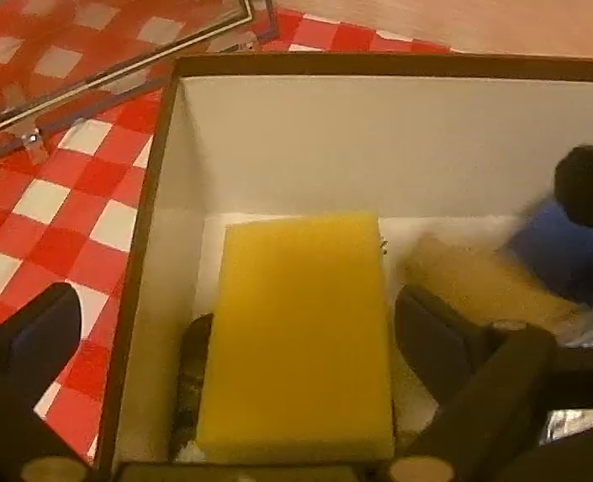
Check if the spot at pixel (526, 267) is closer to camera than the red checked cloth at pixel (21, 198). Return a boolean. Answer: true
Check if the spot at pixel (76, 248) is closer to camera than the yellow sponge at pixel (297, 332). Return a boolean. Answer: false
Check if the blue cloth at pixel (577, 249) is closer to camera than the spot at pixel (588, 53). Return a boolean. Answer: true
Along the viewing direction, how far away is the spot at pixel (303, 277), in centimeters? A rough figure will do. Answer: 26 centimeters
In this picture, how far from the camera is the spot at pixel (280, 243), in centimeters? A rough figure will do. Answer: 27 centimeters
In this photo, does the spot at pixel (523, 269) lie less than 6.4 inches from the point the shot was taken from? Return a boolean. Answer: false
